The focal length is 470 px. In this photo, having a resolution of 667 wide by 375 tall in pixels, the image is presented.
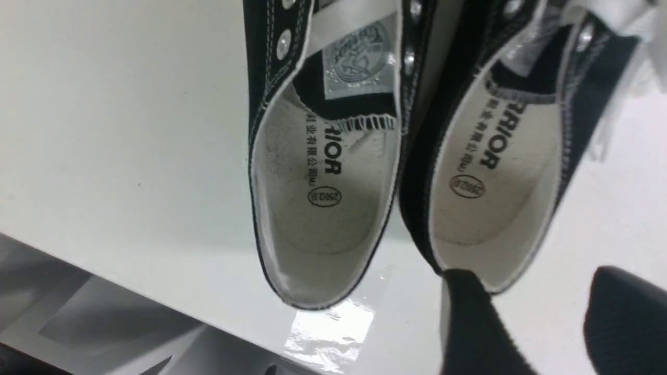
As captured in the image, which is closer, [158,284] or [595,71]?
[595,71]

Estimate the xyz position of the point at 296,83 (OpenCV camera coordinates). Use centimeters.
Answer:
(-1.5, -4.3, 18.6)

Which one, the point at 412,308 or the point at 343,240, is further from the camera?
the point at 412,308

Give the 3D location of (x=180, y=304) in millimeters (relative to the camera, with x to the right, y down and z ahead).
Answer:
(-94, 68, 289)

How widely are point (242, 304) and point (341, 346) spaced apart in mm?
65

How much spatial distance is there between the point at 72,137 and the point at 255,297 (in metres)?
0.137

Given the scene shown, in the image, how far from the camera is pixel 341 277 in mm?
196

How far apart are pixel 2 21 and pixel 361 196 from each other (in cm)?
20.6

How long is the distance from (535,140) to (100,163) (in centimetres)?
22.8

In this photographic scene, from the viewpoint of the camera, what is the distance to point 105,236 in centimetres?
27.9

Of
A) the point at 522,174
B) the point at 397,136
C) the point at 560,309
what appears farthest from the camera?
the point at 560,309

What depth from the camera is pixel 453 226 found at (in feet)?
0.728

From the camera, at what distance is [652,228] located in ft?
0.846

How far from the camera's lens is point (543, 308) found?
27.4 centimetres

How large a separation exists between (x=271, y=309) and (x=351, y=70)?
0.173 m

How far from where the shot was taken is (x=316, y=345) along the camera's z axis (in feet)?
0.954

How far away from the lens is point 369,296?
0.916 feet

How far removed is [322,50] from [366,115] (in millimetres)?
28

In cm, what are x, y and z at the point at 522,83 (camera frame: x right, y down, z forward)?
(7.8, -4.5, 19.6)

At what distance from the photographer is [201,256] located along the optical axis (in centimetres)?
27.9

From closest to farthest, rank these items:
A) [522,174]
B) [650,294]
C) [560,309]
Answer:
[650,294] < [522,174] < [560,309]

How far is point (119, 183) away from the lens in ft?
0.884
